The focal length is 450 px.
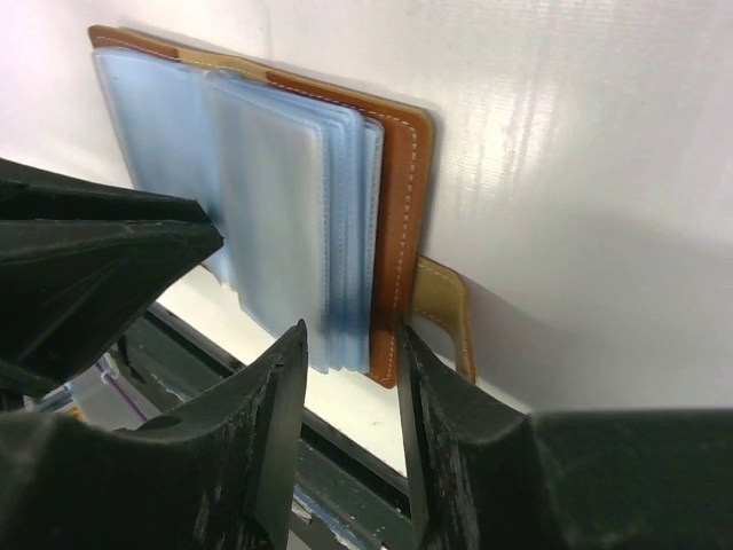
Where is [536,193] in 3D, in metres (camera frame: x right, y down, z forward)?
(0.039, -0.019, 0.103)

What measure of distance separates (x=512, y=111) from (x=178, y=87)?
0.391 feet

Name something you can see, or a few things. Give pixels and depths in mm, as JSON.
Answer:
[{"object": "tab strap", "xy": [447, 304], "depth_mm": 133}, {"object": "leather cover", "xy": [407, 206], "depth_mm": 122}]

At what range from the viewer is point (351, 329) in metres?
0.152

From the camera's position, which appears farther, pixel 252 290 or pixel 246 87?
pixel 252 290

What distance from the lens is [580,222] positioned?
100 millimetres

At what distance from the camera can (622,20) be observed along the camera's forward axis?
7.9 centimetres

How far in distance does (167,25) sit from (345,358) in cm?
13.6

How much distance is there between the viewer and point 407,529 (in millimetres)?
225

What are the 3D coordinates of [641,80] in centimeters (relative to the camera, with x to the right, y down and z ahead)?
(5.0, -3.6, 8.2)

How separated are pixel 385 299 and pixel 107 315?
109 mm

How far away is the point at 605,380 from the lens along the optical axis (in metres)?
0.114

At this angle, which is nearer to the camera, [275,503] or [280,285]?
[275,503]

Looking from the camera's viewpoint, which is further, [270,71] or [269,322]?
[269,322]

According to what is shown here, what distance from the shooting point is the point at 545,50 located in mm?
89

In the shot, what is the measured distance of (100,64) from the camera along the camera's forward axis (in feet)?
0.586

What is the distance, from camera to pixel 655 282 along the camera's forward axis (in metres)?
0.095
